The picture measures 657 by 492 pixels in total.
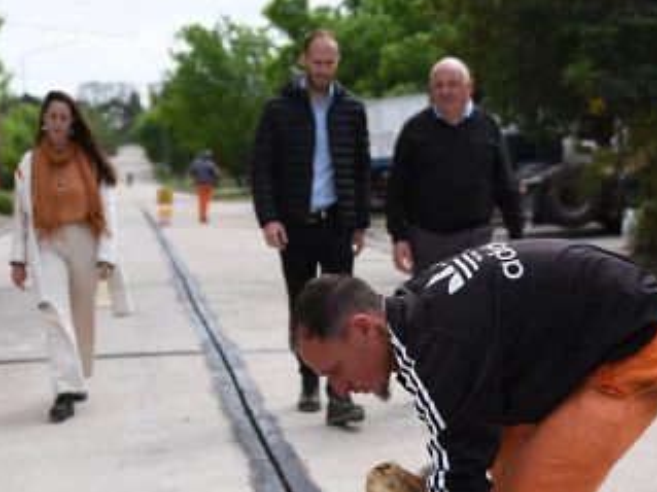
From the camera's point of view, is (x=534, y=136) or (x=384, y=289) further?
(x=534, y=136)

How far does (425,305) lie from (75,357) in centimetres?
513

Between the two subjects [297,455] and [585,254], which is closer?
[585,254]

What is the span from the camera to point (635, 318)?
342 cm

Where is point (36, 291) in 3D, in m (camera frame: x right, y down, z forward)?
(-1.77, 0.27, 8.17)

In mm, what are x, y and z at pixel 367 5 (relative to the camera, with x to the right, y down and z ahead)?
(1717, -10636, 60642)

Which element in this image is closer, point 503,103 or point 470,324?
point 470,324

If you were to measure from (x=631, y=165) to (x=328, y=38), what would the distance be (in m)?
8.80

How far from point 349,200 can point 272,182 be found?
1.47ft

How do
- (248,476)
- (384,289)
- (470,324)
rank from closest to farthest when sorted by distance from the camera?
(470,324) → (248,476) → (384,289)

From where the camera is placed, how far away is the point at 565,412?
11.3ft

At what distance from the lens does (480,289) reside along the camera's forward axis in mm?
3304

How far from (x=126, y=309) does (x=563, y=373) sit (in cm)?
536

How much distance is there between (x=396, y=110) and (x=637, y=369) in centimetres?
3420

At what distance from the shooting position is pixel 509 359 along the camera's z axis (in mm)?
3339

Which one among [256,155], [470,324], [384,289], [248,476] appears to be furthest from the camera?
[384,289]

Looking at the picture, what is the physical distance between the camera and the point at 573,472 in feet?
11.1

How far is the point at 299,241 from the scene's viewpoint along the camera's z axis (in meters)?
7.81

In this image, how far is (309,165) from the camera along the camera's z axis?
25.5ft

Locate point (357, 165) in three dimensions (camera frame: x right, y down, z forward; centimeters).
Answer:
(17, -47, 793)

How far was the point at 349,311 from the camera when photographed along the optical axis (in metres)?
3.28

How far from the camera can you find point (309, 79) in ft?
25.3

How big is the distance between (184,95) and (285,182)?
71.0m
